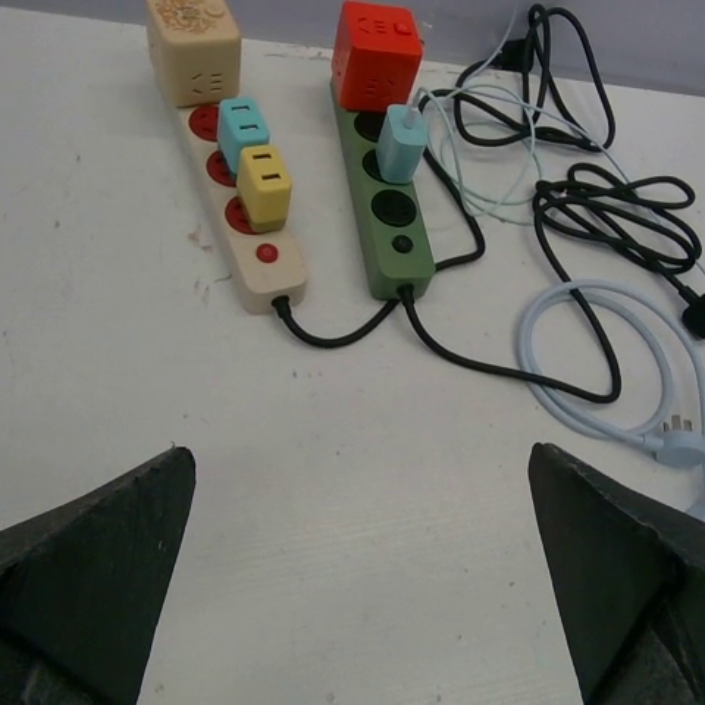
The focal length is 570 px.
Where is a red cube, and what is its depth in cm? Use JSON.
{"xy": [376, 55], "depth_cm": 44.1}
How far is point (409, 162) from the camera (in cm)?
44.0
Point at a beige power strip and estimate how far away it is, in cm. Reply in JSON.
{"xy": [265, 260], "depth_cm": 39.9}
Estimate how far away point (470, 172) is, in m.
0.54
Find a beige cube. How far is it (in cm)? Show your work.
Pixel: (194, 35)
Edge pixels: (150, 53), (240, 53)
Size in the image = 240 − 150 = 90 px
Real size ≈ 6.4 cm
Distance = focal length × real size / size in the image = 570 × 6.4 / 90 = 40.5 cm
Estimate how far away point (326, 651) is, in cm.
33.2
